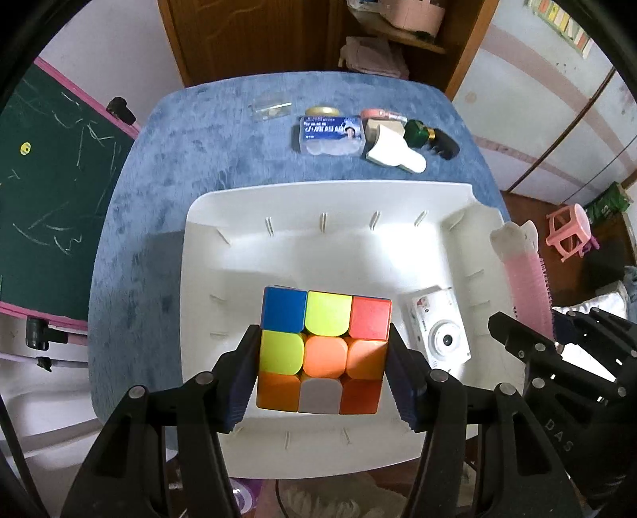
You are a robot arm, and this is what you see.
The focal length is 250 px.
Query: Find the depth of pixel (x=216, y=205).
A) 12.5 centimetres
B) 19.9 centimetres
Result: B)
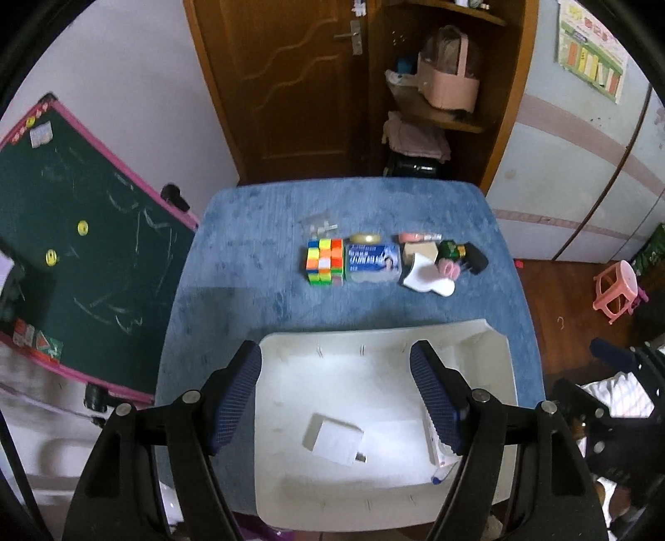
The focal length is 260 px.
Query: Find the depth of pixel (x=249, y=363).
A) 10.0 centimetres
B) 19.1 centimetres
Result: A)
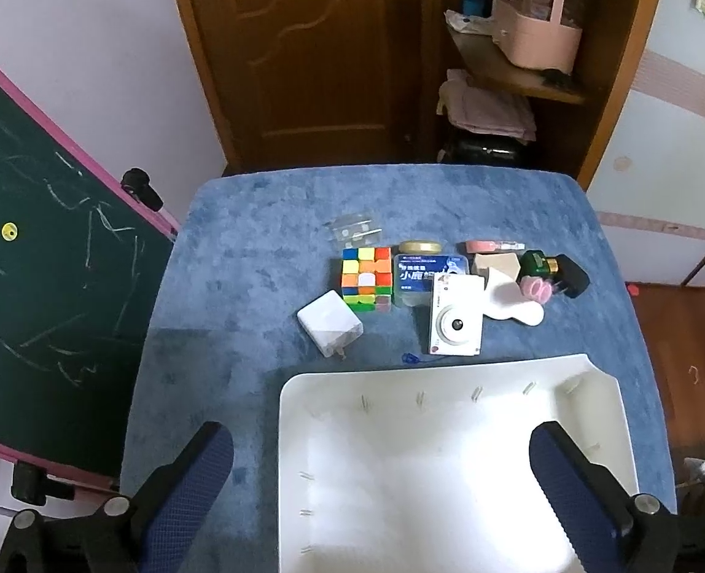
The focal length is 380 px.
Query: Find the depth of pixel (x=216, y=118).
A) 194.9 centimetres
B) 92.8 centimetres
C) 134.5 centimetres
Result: C)
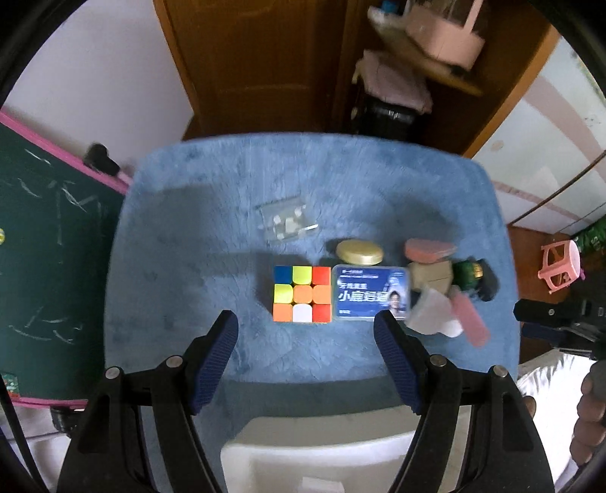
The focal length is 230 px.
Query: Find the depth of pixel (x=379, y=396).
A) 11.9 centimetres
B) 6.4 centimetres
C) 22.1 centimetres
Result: C)
